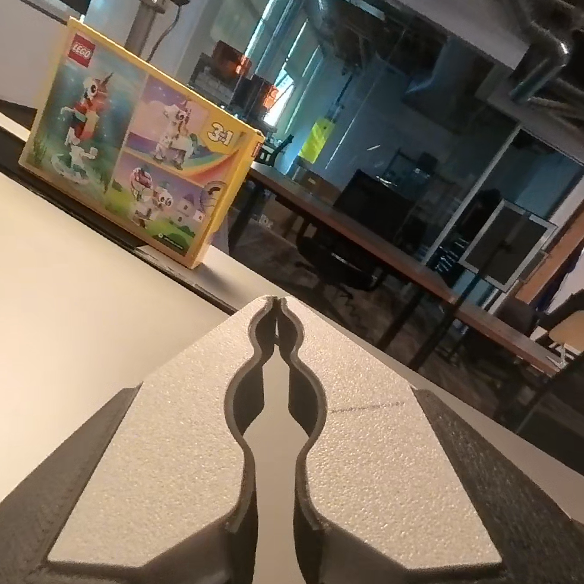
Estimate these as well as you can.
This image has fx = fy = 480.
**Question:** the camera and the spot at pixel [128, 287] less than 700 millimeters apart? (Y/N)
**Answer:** Y

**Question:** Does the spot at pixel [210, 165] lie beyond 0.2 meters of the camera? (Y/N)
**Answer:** Y

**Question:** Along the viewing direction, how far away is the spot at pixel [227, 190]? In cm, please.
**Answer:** 45.3 centimeters

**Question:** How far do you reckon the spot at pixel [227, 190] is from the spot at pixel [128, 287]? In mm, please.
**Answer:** 143 millimeters

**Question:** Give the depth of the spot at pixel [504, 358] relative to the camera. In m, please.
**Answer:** 4.448 meters

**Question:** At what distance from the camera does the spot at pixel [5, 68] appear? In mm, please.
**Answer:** 3616 millimeters

